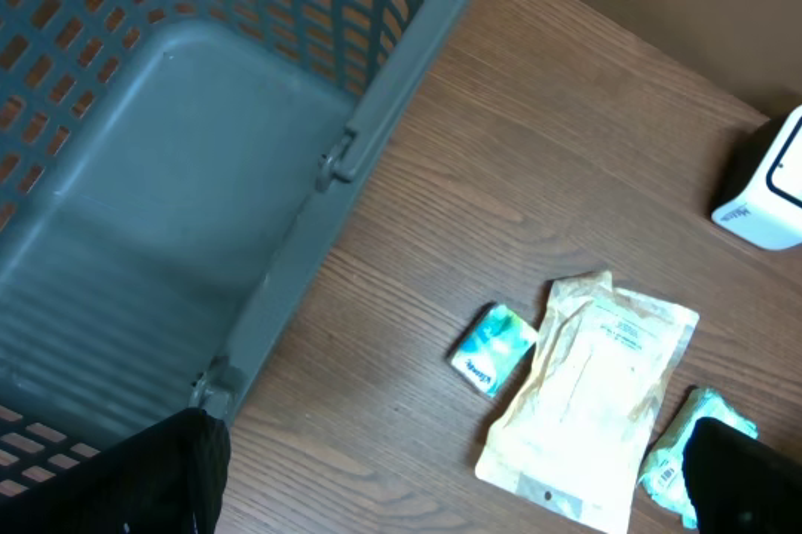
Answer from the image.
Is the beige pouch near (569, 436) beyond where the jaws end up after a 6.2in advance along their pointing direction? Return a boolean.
true
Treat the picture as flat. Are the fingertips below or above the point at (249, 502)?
above
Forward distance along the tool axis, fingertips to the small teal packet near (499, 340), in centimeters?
around 29.6cm
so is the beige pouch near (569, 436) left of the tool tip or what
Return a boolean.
false
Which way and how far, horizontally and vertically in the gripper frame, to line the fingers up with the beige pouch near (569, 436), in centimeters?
10.8cm to the right, then 25.7cm down
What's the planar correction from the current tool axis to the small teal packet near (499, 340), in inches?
1.8in to the right, then 7.1in down
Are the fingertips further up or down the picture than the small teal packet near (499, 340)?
down
